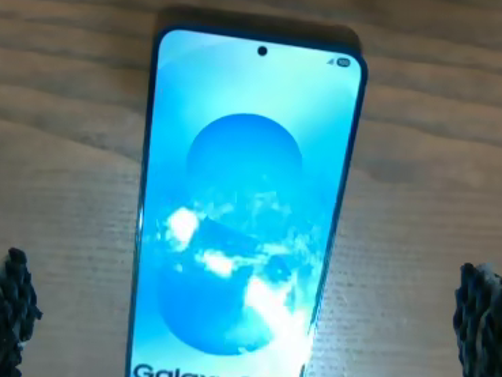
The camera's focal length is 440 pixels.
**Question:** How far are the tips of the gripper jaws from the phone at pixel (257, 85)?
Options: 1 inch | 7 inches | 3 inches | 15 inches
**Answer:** 3 inches

